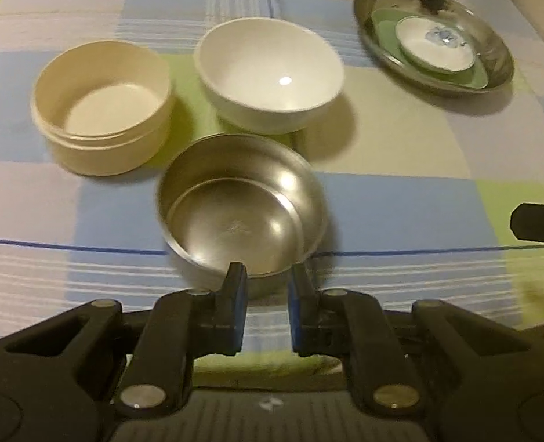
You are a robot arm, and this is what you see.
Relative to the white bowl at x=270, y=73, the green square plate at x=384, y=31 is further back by 10.8 centimeters.
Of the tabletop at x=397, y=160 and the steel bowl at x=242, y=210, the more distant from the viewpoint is the tabletop.
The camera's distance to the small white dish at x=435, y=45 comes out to 48.9 centimeters.
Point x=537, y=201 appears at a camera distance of 38.9 centimeters.
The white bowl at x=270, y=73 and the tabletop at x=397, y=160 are 14.2 centimeters apart.
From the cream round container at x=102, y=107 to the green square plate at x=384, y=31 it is 34.9 centimeters.
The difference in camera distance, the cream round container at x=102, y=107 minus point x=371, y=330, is 27.7 centimeters.
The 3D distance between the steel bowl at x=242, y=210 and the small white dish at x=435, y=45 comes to 34.8 centimeters.
